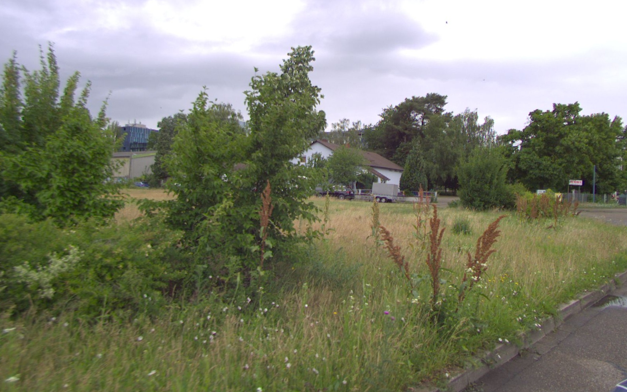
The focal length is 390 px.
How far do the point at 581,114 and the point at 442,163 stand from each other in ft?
84.4

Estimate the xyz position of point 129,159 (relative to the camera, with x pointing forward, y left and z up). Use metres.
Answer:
(6.77, 3.17, 0.60)

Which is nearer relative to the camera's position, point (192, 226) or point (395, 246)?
point (192, 226)

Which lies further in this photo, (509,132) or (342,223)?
(509,132)

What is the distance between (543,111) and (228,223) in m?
43.8

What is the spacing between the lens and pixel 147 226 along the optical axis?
4276 millimetres

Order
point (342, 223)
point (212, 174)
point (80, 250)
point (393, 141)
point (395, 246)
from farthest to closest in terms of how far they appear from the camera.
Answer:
point (393, 141), point (342, 223), point (395, 246), point (212, 174), point (80, 250)

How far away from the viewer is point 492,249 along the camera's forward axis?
7448 mm

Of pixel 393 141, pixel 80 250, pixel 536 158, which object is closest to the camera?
pixel 80 250

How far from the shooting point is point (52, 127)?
3120 cm

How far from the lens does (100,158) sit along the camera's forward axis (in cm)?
571

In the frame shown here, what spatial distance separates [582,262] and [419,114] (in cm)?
7538

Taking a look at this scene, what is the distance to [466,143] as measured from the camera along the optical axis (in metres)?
77.0

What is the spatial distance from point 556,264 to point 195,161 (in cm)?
630

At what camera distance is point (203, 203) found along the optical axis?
5107 mm

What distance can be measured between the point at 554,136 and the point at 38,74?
41.4 m

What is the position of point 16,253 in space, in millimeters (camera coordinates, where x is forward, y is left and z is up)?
(3417, 2579, -478)

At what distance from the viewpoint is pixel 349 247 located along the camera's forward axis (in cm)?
664

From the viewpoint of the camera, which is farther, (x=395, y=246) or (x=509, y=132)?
(x=509, y=132)

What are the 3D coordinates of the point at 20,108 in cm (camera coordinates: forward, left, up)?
(508, 379, 109)

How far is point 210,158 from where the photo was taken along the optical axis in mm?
4652

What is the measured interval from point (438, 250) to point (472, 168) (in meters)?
16.6

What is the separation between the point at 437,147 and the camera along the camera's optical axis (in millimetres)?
67207
